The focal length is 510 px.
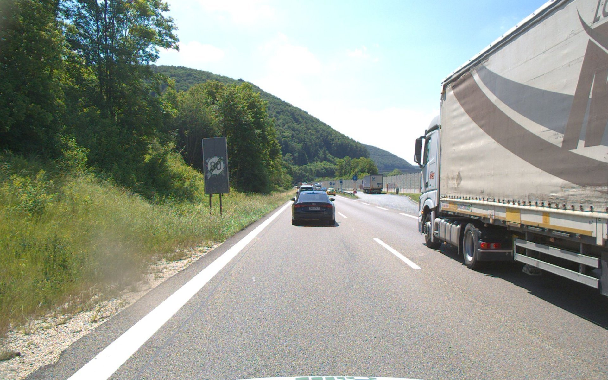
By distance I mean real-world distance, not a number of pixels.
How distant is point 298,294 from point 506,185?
3937 mm

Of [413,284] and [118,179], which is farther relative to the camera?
[118,179]

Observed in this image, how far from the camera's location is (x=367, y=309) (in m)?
6.47

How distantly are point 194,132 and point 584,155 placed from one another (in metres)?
66.4

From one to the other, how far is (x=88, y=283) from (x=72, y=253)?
1.72 metres

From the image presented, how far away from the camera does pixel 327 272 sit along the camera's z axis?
932 centimetres

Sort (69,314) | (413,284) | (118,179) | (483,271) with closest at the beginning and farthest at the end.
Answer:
(69,314) < (413,284) < (483,271) < (118,179)

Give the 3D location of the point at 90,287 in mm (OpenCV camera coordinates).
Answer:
(-3473, 1522, 8135)

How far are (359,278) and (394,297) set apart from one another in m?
1.54

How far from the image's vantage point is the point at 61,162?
19.4m

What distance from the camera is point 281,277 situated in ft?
29.1

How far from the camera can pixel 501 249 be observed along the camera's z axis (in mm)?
9256

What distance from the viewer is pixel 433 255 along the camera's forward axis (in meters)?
12.0

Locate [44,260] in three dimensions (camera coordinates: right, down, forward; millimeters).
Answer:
(-4965, 1321, 9605)

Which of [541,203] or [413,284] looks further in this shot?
[413,284]

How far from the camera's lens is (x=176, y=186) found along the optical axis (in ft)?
97.9

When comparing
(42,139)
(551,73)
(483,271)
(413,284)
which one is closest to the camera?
(551,73)

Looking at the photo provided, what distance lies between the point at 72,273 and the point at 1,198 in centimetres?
529

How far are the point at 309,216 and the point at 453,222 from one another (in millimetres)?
9761

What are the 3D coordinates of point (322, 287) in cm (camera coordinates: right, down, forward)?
(21, 151, 802)

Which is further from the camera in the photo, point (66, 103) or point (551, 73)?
point (66, 103)

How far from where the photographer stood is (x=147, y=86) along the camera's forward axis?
33.6 metres

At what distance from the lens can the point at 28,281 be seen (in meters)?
7.95
